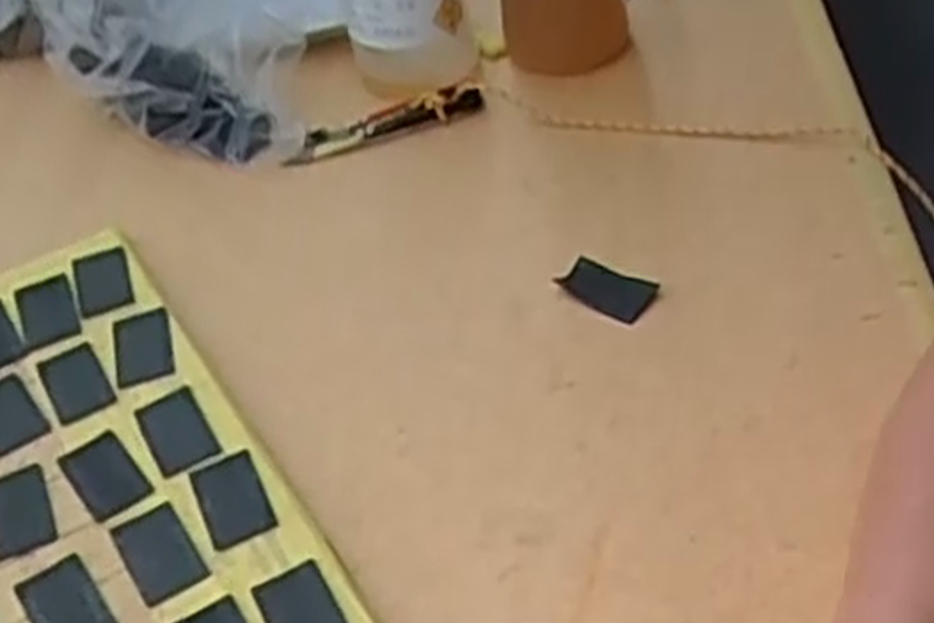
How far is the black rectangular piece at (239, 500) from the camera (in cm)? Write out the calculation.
Edges: (215, 462), (248, 540)
Actual size ≈ 3.1 cm
Size in the image = √((248 - 215)² + (540 - 462)²) = 85 px
Focal length ≈ 1190 px
Depth = focal length × actual size / size in the image = 1190 × 3.1 / 85 = 43.4 cm
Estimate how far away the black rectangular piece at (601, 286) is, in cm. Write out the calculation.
Edges: (554, 279), (645, 312)
Actual size ≈ 4.1 cm
Size in the image = √((645 - 554)² + (312 - 279)²) = 97 px
Depth = focal length × actual size / size in the image = 1190 × 4.1 / 97 = 50.3 cm
